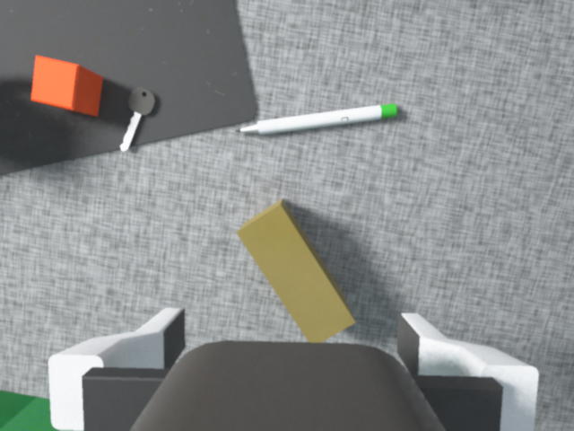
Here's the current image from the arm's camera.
Q: What's the distance from my viewpoint to the pen at 322,119 (mm)? No need to be exact. Return JSON.
A: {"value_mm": 262}
Q: Of the block at 296,272 and the surface at 552,381, which one is farther from the camera? Return JSON.
A: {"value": "surface at 552,381"}
Q: Determine the distance from the pen at 322,119 to the key at 140,110. (Unit: mm) No need to be exact. Return JSON.
A: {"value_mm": 150}
Q: From this vantage point, how far off is the key at 140,110 (mm)? No need to be exact. Return JSON.
A: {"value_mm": 268}
